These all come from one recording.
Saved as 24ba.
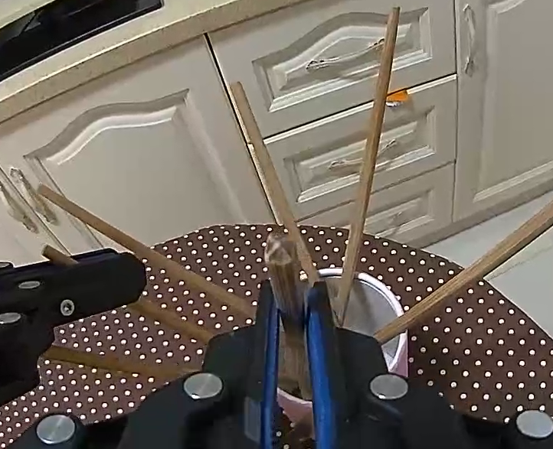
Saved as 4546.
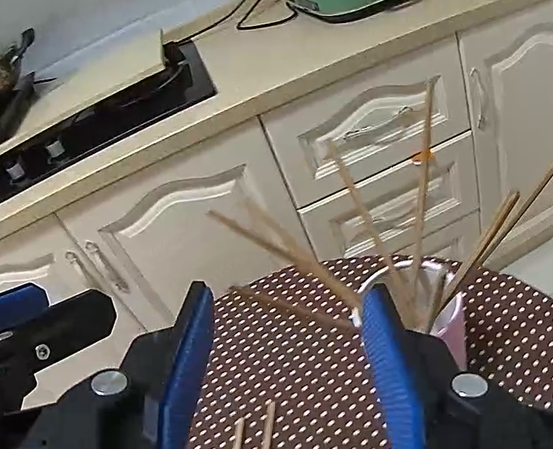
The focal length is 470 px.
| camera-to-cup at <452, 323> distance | 30.5 centimetres. |
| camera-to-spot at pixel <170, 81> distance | 92.0 centimetres. |
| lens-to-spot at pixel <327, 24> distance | 89.4 centimetres. |
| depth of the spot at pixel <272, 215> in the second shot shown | 88.5 centimetres. |
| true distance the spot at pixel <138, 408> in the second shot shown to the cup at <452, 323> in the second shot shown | 27.0 centimetres. |
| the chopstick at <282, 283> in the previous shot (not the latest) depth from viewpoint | 11.4 centimetres. |
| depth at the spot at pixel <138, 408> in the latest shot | 7.9 centimetres. |
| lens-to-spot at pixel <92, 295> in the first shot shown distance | 14.3 centimetres. |
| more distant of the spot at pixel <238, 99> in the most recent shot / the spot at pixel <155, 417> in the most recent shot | The spot at pixel <238, 99> in the most recent shot. |
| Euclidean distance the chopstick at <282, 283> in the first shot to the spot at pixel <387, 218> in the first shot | 93.9 centimetres. |
